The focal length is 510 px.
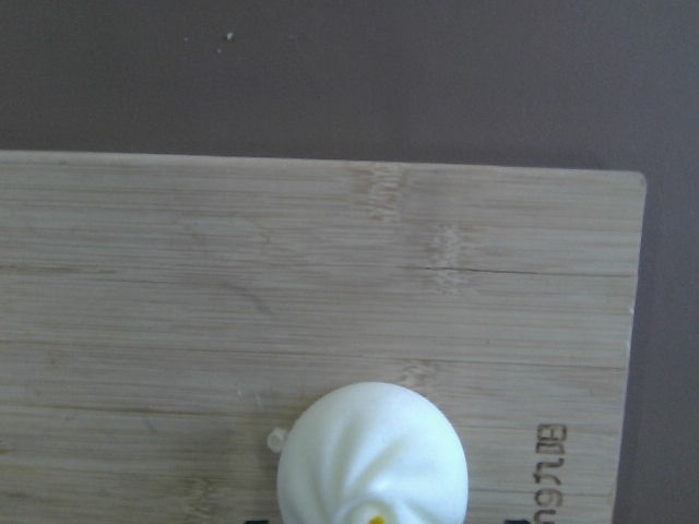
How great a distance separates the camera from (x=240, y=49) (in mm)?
176

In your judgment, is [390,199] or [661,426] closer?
[390,199]

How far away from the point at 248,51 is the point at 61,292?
0.103 m

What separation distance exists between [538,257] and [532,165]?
0.034 meters

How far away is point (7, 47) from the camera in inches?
7.02

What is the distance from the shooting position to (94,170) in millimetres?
164

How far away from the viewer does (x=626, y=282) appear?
0.166 m

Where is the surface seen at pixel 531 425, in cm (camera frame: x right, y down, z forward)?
(6.1, 5.4, 17.0)

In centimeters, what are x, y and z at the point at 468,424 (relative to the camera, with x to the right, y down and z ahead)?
(4.0, 5.4, 17.0)

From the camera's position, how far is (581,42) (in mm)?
172

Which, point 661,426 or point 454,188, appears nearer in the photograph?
point 454,188

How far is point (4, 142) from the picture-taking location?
18.1 centimetres

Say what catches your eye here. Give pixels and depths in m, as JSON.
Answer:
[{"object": "bun", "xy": [372, 457], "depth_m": 0.140}]

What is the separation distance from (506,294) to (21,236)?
0.527 feet

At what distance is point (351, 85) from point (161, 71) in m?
0.067

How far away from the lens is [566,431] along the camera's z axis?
170 mm

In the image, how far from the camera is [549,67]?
174 mm
